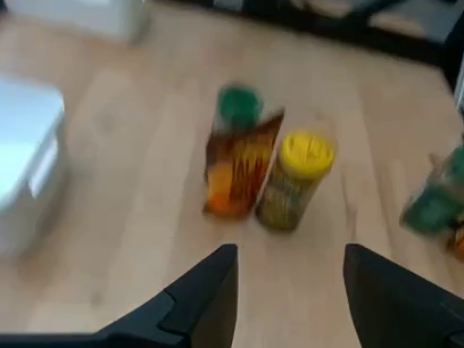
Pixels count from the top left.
fingers to the yellow-lidded jar at pixel column 305, row 158 forward along the tool axis (cm): 20.9
jaw tips to the green-lidded jar at pixel column 431, row 209 forward along the tool axis (cm): 28.1
Up/down (gripper camera) from the gripper's centerline to the green lid at pixel column 239, row 101: up
forward distance from the gripper tips along the approach axis to the packet at pixel column 239, row 150 (cm): 21.6
the green lid at pixel column 239, row 101 camera distance (cm): 33.8
left or right from the fingertips to the green lid at pixel column 239, row 101: left
fingertip-to-packet at pixel column 239, row 150 lateral offset (cm; positive means left): +2.6
